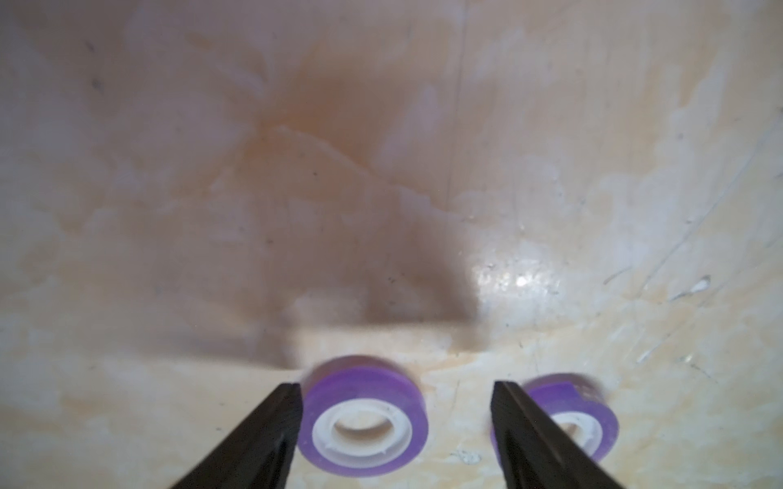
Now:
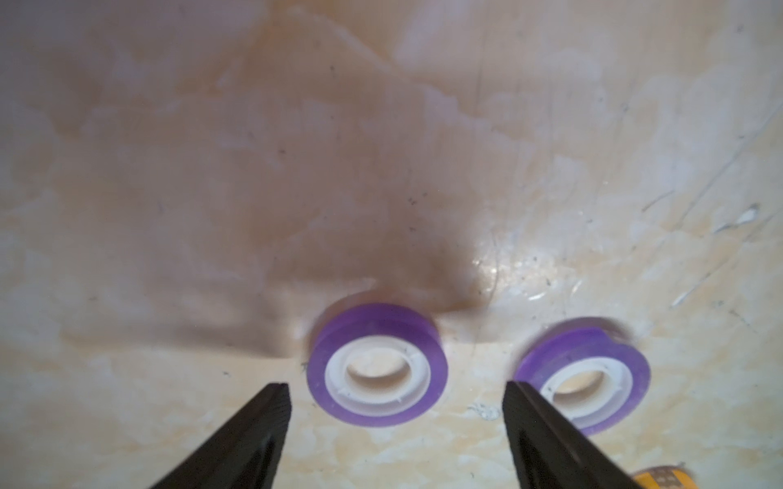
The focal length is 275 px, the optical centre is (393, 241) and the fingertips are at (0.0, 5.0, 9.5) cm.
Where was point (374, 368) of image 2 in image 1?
[360, 421]
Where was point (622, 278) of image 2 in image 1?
[589, 340]
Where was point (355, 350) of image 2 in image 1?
[341, 409]
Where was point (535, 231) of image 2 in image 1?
[506, 302]
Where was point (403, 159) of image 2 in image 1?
[382, 246]
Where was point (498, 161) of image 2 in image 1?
[469, 246]
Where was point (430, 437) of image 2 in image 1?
[415, 480]
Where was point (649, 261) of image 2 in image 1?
[614, 324]
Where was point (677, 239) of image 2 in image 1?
[637, 306]
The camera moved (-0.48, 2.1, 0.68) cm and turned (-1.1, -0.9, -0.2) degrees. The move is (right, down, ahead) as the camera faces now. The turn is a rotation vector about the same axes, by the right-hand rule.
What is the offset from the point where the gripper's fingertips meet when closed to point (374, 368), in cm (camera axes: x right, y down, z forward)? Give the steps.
In image 1: (360, 421)
Lens distortion: small
Corrected for the turn = (360, 421) rotated by (1.1, 0.9, 0.2) degrees = (364, 413)
Disparity in y = 413 - 368 = 45 px
Pixels from centre = 413 - 241 = 172 px
Depth = (focal length * move down - pixels from centre * move ahead) / disparity = (275 * 2.1 - 172 * 0.68) / 45 = (577.5 - 116.96) / 45 = 460.54 / 45 = 10.2 cm
Right of the camera: about -0.7 cm
Down from the camera: about 4.4 cm
From the fingertips = (right, down, depth) - fingertips = (-0.7, 4.4, 10.2) - (0.0, 5.0, 9.5) = (-0.7, -0.6, 0.7) cm
Between the fingers? maybe
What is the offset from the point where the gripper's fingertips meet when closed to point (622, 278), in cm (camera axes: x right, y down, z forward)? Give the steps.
In image 1: (589, 340)
Lens distortion: small, but non-square pixels can throw off triangulation
Depth: about 9.7 cm
Right of the camera = (x - centre x) * depth / focal length = (622 - 393) * 9.7 / 275 = 8.1 cm
Down from the camera = (y - centre y) * depth / focal length = (278 - 241) * 9.7 / 275 = 1.3 cm
From the fingertips = (right, down, depth) - fingertips = (8.1, 1.3, 9.7) - (0.0, 5.0, 9.5) = (8.1, -3.7, 0.2) cm
Between the fingers? no
